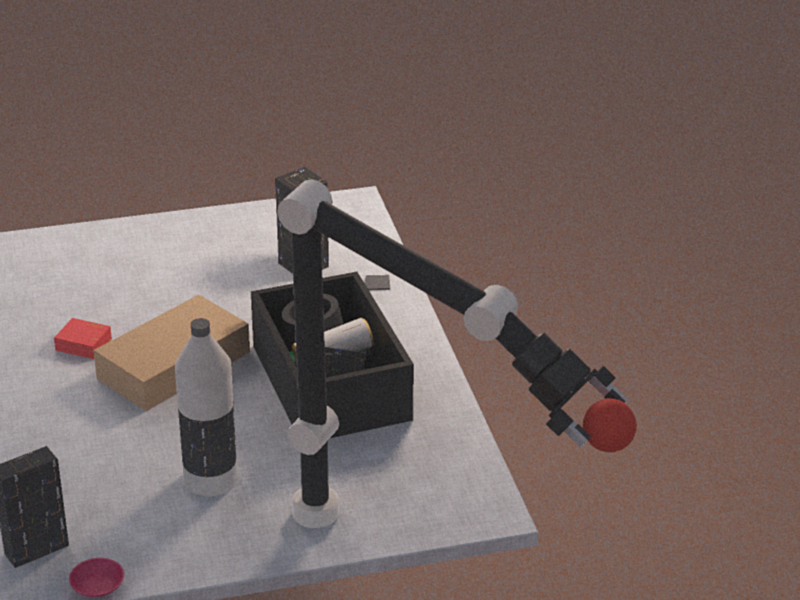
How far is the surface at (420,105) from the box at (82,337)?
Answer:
~2.63 m
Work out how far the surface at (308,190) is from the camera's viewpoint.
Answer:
~2.59 m
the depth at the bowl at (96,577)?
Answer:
~2.80 m
